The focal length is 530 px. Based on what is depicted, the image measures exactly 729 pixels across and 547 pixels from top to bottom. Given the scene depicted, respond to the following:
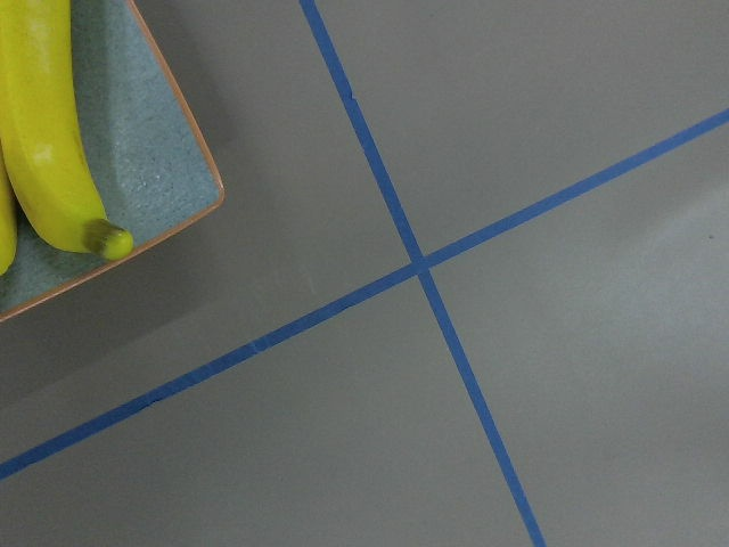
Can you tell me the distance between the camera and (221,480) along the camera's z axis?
0.39 meters

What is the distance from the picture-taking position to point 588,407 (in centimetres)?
44.6

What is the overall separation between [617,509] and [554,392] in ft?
0.42

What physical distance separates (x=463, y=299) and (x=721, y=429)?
282mm

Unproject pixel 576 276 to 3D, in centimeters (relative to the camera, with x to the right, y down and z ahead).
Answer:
(17.4, 0.0, 43.3)

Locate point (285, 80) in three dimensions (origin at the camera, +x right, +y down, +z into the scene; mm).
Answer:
(-56, -137, 372)

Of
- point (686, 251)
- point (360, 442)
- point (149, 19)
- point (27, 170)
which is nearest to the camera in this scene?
point (27, 170)

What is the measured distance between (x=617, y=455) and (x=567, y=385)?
0.08 meters

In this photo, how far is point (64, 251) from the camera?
29.7 cm

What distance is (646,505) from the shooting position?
467 mm

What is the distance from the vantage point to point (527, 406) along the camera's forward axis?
1.426ft

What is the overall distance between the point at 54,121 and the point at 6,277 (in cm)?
9.1

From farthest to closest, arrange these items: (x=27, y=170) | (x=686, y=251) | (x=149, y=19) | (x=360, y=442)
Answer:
(x=686, y=251)
(x=360, y=442)
(x=149, y=19)
(x=27, y=170)

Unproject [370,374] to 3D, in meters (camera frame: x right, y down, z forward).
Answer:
(0.005, 0.075, 0.404)

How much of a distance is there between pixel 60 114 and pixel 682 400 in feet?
1.70

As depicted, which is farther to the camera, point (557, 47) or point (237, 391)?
point (557, 47)

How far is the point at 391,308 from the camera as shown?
1.322 ft

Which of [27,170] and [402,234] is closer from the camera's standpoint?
[27,170]

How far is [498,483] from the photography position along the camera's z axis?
0.43m

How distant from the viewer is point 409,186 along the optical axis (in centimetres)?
39.7

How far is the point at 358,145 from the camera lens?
1.268 ft

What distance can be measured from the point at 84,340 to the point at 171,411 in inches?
3.03

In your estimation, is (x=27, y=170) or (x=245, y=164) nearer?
(x=27, y=170)
